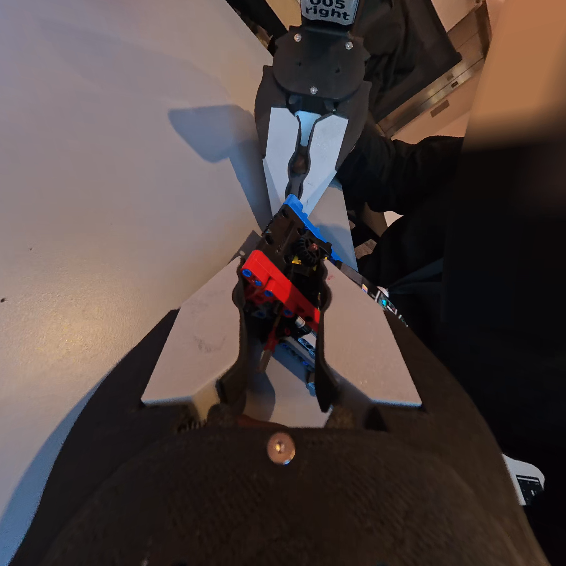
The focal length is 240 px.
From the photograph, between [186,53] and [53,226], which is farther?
[186,53]

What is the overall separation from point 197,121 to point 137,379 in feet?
0.70

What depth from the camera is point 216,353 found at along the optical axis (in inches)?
2.94

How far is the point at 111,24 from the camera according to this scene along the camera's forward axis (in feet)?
0.56

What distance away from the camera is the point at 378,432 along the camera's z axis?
0.05 m

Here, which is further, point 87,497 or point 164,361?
point 164,361

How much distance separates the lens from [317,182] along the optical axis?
7.58 inches

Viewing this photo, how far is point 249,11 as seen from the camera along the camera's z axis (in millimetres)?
356

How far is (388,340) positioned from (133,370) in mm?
80

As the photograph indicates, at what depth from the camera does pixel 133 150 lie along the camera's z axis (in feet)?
0.49

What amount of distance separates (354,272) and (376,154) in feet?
0.96

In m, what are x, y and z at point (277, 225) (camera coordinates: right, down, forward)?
(-0.003, -0.036, 0.147)

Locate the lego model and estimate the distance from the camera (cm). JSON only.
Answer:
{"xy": [284, 288], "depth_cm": 13.0}

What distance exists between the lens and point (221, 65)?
26.1 centimetres

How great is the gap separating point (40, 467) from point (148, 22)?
31.0cm

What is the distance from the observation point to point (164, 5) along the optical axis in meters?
0.23

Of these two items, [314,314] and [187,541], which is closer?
[187,541]

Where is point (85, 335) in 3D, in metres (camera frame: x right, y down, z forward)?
(-0.085, 0.023, 0.102)
